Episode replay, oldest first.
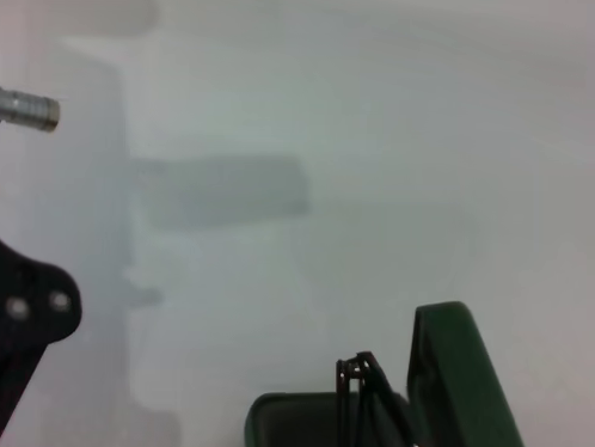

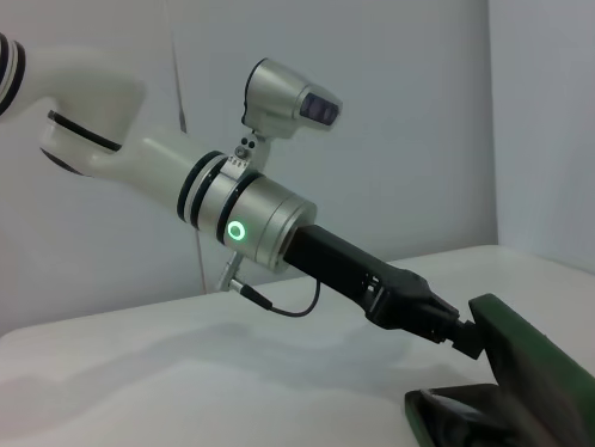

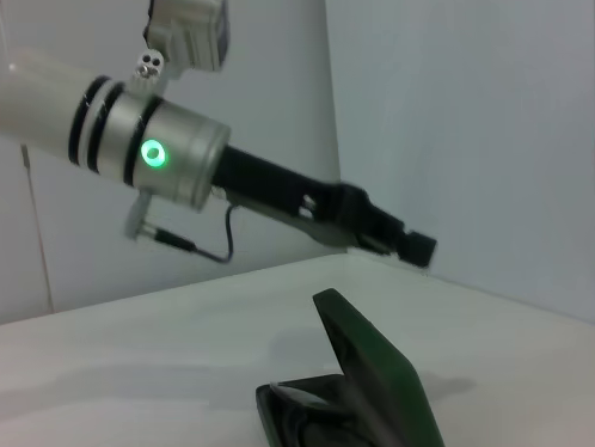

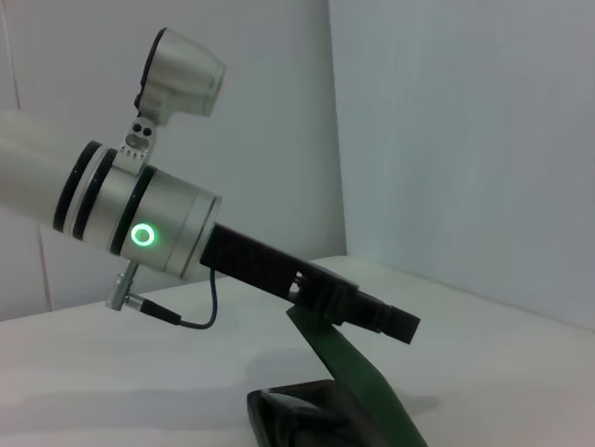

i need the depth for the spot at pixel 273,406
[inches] 19.4 in.
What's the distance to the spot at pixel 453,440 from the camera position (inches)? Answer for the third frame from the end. 18.2 in.
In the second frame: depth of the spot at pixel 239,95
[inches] 32.5 in.
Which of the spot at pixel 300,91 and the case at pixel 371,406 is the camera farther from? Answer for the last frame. The spot at pixel 300,91.
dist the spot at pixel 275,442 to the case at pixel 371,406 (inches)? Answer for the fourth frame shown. 2.8 in.
